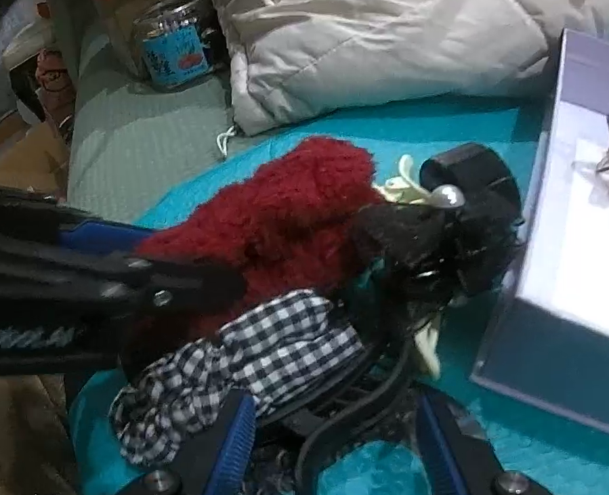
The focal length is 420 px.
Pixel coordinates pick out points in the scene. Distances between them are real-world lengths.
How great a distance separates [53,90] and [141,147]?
0.980m

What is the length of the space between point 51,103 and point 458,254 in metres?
1.271

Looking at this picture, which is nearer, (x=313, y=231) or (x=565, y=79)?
(x=313, y=231)

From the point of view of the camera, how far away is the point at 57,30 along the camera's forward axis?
0.745 m

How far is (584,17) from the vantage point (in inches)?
7.71

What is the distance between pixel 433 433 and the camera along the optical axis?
9.4 centimetres

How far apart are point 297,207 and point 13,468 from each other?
0.577ft

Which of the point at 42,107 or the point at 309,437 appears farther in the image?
the point at 42,107

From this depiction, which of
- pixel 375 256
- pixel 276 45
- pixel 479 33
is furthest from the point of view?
pixel 276 45

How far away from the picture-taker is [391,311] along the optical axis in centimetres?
13.0

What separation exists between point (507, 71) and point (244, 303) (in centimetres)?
21.3

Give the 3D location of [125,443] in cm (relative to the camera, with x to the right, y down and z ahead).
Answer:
(-6.8, 7.0, 13.1)

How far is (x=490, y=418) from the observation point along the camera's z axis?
0.426 feet

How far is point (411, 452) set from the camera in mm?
128

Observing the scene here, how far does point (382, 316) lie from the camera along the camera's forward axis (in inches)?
5.20

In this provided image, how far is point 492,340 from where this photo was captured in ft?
0.393

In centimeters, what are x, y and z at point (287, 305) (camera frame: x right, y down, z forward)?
(-0.5, 1.8, 13.1)

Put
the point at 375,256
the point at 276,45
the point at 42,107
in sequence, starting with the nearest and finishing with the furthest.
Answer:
the point at 375,256, the point at 276,45, the point at 42,107

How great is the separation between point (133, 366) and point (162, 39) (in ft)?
0.988

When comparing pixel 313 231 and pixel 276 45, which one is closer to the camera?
pixel 313 231

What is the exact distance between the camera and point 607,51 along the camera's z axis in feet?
0.638

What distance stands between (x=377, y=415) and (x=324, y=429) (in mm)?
25

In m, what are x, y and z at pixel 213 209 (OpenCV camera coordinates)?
(-0.033, -0.014, 0.150)
